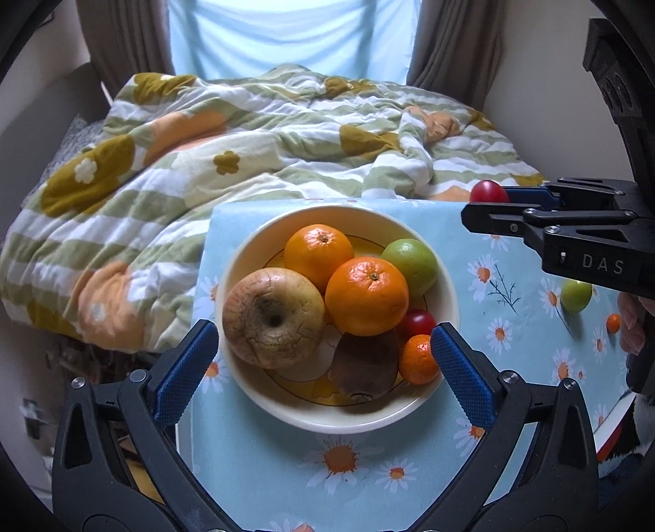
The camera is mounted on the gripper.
What's the range from the camera to the spot at [246, 336] (centimeters)? Format: JSON Answer: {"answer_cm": 14.3}
So how far away from us is the spot at [462, 397] in this picture (centimeters)? Format: JSON Answer: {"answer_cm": 7.3}
Could you estimate how far the spot at [498, 104] is from the camera (centimeters)? Format: JSON Answer: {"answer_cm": 92.7}
So how far away from us is the spot at [253, 113] in this picture (centimeters)? Format: JSON Answer: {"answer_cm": 68.6}
Range to the spot at [299, 312] (centimeters)? Format: JSON Answer: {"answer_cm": 15.4}
At what distance from the camera does the spot at [506, 115] appear (centimeters)? Format: JSON Answer: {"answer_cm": 89.8}
Now find how far the spot at [299, 312] is from the spot at [253, 113]. (in centimeters) Format: JSON Answer: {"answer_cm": 73.7}
